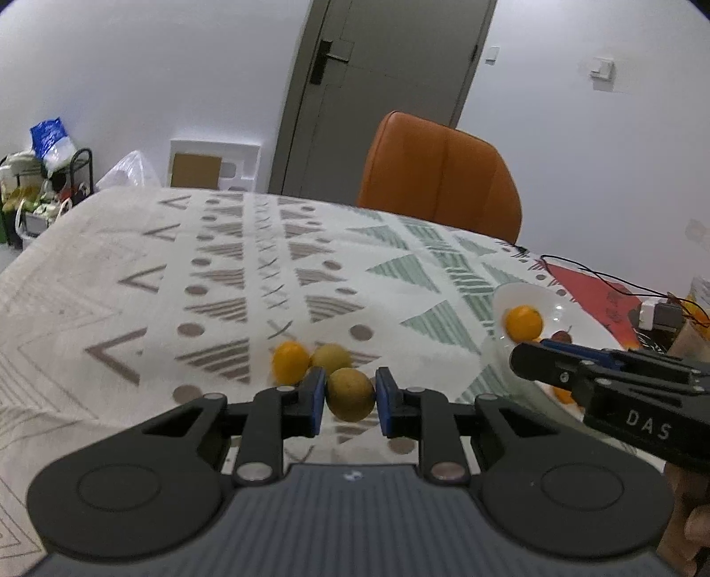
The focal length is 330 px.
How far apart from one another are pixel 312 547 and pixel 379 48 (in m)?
1.720

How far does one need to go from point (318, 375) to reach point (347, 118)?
1589 mm

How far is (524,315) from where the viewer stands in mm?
284

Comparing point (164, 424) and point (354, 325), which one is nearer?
point (164, 424)

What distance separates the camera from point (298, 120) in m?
1.402

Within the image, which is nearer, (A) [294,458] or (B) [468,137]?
(A) [294,458]

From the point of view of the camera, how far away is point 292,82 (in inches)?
50.46

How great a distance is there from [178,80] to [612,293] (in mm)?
1801

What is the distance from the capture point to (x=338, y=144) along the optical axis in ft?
4.970

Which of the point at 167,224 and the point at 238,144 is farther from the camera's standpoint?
the point at 238,144

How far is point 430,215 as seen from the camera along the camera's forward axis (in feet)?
2.567

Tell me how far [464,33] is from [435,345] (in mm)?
1777

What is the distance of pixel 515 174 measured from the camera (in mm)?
1170

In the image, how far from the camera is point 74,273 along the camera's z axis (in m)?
0.213

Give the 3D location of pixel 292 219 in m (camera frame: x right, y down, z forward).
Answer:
(-0.073, -0.093, 0.387)

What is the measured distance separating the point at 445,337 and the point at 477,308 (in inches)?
3.10

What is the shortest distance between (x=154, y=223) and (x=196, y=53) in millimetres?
1380

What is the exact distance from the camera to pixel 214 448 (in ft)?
0.243

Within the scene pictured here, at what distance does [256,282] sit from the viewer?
27.1 cm

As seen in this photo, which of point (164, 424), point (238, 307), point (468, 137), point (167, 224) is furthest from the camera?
point (468, 137)

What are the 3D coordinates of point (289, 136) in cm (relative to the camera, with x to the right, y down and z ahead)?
(-30.3, -76.7, 144.0)

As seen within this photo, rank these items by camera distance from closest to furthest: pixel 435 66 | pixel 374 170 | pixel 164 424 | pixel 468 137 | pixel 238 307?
pixel 164 424
pixel 238 307
pixel 374 170
pixel 468 137
pixel 435 66

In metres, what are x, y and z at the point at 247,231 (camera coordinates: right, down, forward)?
(-0.113, -0.071, 0.339)
